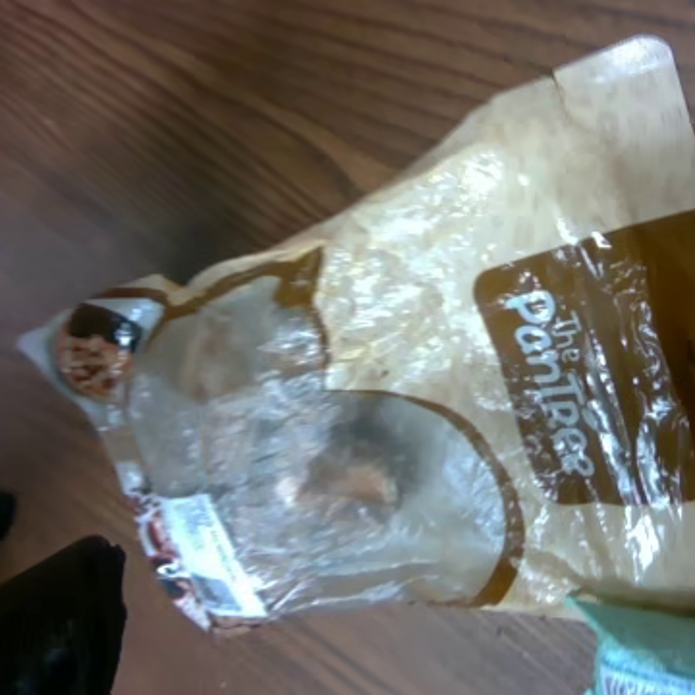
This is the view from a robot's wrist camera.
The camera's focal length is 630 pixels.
A hand sweeping in sideways from the right side of the frame would come level with which one first, the white barcode label located at (224, 587) or the green packet located at (659, 647)?
A) the white barcode label
B) the green packet
B
If x increases rightward in the image, is the image x of the green packet located at (659, 647) minus the image x of the white barcode label located at (224, 587) positive or negative?
A) negative
B) positive
B
